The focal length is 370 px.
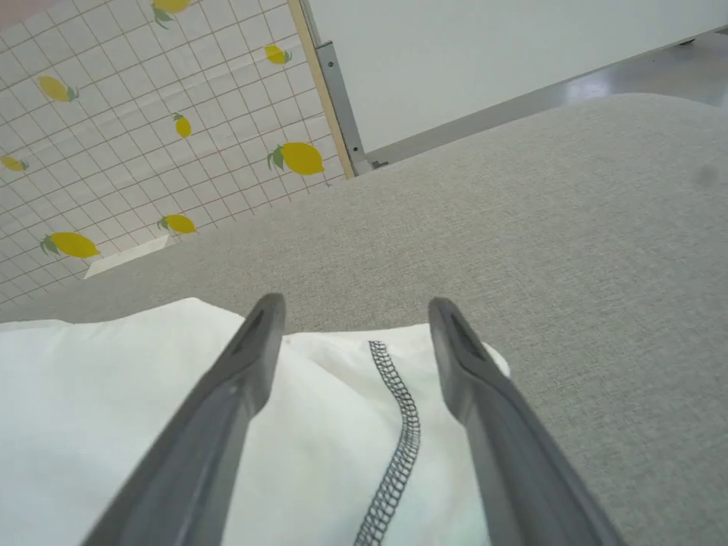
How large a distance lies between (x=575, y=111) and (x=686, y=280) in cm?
22.8

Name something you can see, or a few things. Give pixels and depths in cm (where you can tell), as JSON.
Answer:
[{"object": "lemon-patterned partition", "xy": [46, 152], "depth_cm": 71.2}, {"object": "white panel", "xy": [501, 61], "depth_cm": 96.8}, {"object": "garment", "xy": [332, 425]}]

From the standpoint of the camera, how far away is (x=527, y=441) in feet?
0.22

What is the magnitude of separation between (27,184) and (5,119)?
0.453 ft

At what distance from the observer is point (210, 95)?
0.72 metres

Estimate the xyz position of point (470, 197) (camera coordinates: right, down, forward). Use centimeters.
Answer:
(8.1, -5.7, 28.9)

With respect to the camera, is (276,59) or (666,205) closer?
(666,205)

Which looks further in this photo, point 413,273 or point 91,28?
point 91,28

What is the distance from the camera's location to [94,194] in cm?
78.5

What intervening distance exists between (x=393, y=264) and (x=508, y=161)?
0.483 ft

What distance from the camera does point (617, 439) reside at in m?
0.15

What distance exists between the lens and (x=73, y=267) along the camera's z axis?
0.89m

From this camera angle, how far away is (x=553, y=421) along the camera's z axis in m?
0.16

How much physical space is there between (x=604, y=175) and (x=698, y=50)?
127.7 centimetres

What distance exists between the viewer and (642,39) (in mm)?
1004

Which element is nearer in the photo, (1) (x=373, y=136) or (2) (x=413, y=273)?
(2) (x=413, y=273)

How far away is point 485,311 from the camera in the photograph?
0.680 feet

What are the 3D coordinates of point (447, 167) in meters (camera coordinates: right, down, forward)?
(0.075, -0.095, 0.340)
